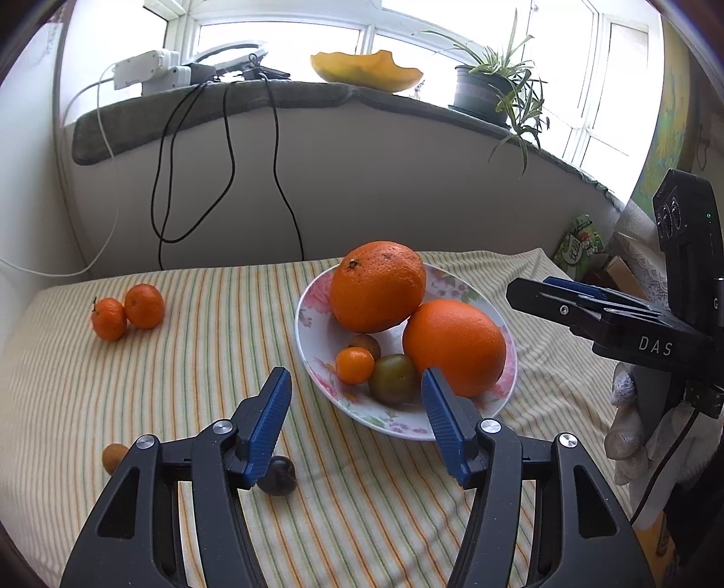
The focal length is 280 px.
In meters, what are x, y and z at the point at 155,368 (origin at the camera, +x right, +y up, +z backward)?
(-0.154, -0.052, -0.168)

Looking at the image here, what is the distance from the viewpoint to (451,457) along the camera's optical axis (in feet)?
0.240

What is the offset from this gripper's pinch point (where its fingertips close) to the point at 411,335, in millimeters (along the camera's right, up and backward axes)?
(36, 12, -51)

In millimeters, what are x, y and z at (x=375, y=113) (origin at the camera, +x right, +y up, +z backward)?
(26, 267, -332)

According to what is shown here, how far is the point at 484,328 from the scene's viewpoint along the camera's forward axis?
0.528 feet

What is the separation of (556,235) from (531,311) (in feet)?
2.440

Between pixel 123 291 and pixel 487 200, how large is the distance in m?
0.616

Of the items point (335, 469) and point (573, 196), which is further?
point (573, 196)

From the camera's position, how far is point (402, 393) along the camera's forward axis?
16.7 cm

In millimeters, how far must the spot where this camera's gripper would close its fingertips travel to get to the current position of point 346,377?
34

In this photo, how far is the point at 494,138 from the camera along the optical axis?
0.404 metres

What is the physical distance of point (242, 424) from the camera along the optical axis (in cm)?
7.6

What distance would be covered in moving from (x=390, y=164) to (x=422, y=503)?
426 mm

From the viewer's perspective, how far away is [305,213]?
0.413m

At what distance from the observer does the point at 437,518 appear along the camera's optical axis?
12.4 cm

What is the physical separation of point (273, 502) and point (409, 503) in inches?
3.15

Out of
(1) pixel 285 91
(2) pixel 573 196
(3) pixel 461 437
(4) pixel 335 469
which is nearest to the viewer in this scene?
(3) pixel 461 437

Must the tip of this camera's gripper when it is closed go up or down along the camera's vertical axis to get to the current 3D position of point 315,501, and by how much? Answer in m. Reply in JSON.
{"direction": "down", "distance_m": 0.081}

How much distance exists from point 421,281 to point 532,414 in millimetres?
150

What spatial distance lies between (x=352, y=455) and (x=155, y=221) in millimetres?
402

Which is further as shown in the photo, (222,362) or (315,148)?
(315,148)

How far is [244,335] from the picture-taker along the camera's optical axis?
0.210m

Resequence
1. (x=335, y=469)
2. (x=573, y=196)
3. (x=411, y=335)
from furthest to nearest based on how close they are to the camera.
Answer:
1. (x=573, y=196)
2. (x=411, y=335)
3. (x=335, y=469)

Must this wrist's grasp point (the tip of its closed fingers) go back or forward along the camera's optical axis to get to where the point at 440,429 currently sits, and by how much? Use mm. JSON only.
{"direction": "back", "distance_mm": 43}

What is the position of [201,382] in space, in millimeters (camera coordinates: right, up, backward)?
(-112, -59, -172)

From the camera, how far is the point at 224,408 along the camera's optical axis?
16.3cm

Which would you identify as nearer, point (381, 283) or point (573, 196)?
point (381, 283)
